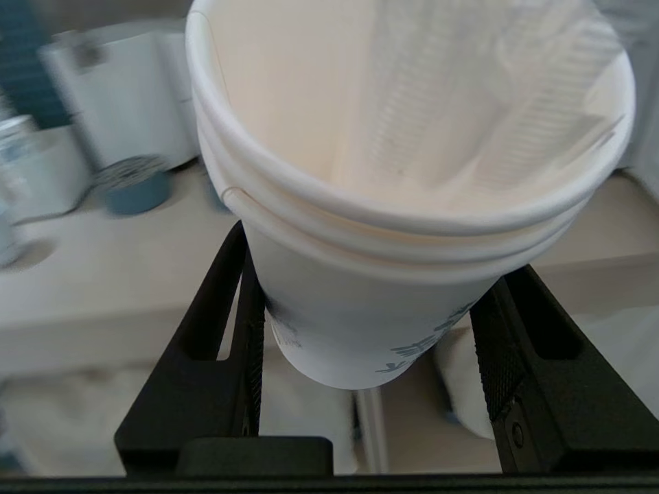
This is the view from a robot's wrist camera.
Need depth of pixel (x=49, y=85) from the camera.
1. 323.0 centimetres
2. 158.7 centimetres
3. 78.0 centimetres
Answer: 3
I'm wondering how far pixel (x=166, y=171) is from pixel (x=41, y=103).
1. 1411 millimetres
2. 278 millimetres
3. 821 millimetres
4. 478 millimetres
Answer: 2
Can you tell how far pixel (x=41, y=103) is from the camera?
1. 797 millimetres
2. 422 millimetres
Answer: 1
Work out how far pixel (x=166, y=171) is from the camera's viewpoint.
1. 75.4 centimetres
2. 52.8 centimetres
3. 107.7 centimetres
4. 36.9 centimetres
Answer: 1
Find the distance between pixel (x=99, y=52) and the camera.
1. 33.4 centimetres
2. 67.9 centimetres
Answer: 2
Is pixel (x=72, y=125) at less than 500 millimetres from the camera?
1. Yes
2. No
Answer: 2
